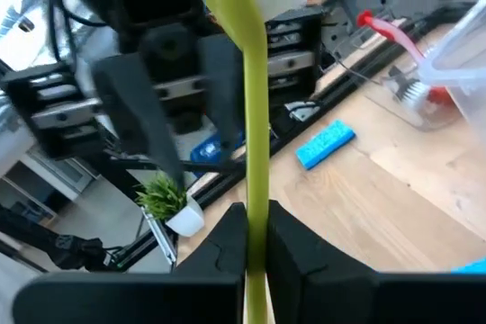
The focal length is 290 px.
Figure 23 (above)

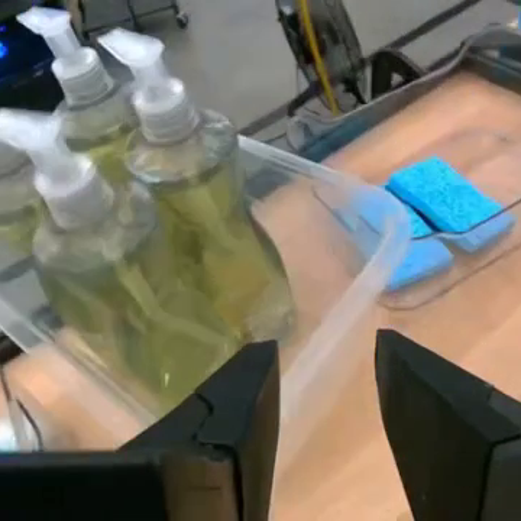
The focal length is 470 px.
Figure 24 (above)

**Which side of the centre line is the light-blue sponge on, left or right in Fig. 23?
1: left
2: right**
2: right

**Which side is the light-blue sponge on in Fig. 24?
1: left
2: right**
2: right

